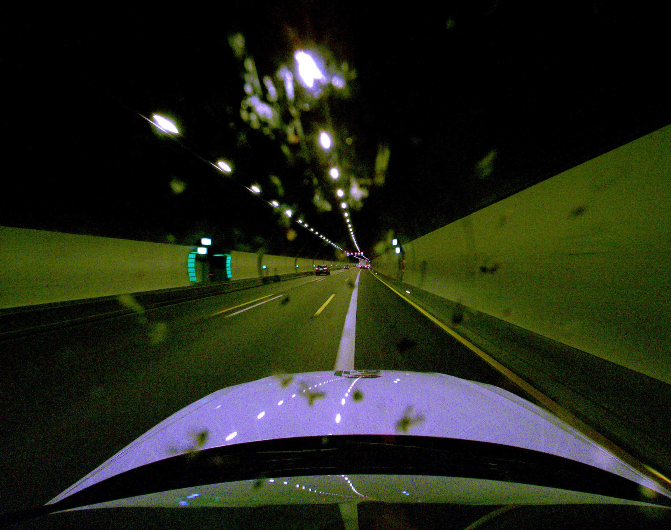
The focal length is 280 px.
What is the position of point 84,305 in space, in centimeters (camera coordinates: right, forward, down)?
(-689, 830, 111)

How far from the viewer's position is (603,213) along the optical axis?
4.07 m

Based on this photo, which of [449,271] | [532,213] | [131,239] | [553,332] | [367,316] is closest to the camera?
[553,332]

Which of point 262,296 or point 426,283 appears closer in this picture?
point 262,296

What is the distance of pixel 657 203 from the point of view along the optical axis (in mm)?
3285

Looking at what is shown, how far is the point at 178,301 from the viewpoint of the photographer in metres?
11.1

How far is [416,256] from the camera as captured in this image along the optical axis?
18508 mm

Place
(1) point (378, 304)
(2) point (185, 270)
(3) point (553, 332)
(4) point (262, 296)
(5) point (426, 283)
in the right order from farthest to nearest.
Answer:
(2) point (185, 270)
(5) point (426, 283)
(4) point (262, 296)
(1) point (378, 304)
(3) point (553, 332)

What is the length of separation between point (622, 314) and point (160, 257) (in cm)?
2201

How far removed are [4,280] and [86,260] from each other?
329cm

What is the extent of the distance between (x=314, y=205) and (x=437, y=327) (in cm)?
2717

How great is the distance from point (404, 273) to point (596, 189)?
740 inches

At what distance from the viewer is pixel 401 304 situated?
1056cm

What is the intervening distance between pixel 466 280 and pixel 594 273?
525 cm

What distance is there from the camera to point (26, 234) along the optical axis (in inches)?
465

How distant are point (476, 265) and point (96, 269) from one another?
17355 mm

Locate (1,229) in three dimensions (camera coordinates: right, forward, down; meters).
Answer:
(-12.01, 11.04, -1.26)

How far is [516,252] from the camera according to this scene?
6.51 m

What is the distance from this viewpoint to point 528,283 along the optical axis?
5974 mm

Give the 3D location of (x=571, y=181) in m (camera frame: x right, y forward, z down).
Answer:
(4.04, 4.57, -1.41)

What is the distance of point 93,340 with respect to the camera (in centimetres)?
539

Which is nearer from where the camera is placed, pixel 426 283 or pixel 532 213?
pixel 532 213

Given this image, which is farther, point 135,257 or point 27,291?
point 135,257
